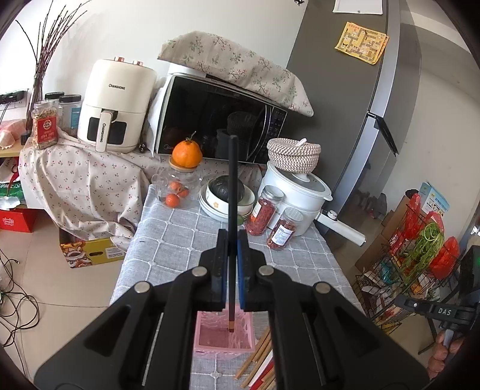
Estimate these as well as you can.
What are the coordinates, in centimeters, of the squash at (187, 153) in a camera-centered frame with axes x right, y down, z forward?
-11.1, -8.8, 45.0

